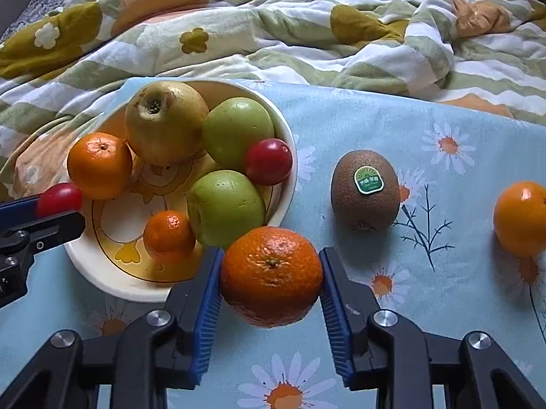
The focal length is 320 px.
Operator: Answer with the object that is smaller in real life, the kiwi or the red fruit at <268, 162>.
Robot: the red fruit
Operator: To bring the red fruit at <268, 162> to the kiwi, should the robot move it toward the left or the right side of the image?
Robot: right
